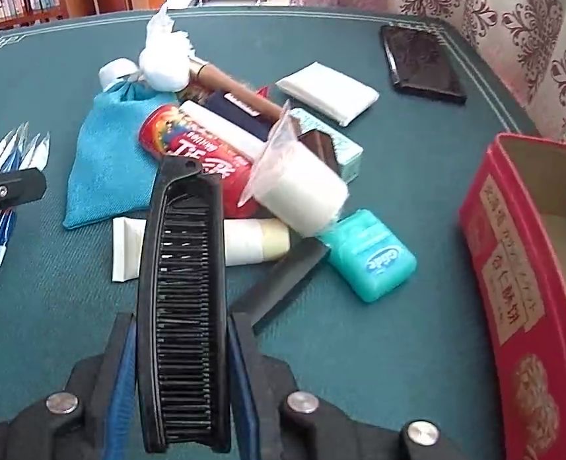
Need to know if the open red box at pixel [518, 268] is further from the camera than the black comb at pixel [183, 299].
yes
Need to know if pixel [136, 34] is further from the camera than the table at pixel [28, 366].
yes
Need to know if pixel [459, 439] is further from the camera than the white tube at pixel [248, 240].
no
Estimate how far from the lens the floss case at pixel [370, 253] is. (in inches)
It's about 8.7 in away.
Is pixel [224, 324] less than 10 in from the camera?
yes
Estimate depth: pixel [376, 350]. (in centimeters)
About 19.9 cm.
